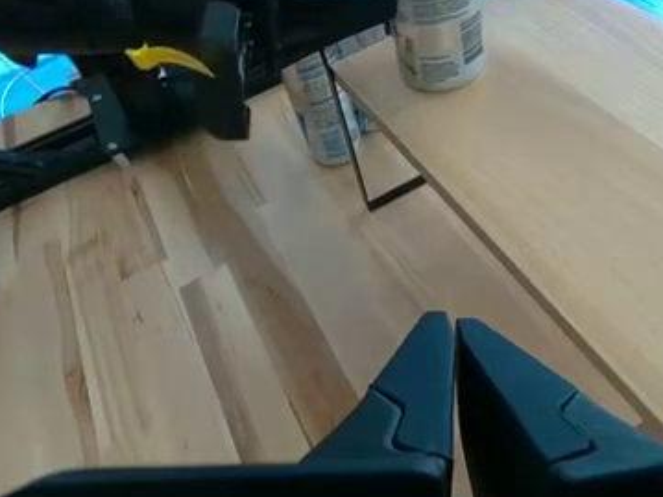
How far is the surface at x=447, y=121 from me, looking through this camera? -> around 35.4 cm
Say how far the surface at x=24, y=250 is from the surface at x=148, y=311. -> around 17.7 cm
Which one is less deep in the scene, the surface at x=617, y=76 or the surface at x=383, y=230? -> the surface at x=617, y=76
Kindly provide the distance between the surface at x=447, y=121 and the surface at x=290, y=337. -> around 20.9 cm
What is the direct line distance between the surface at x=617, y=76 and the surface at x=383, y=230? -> around 23.2 cm
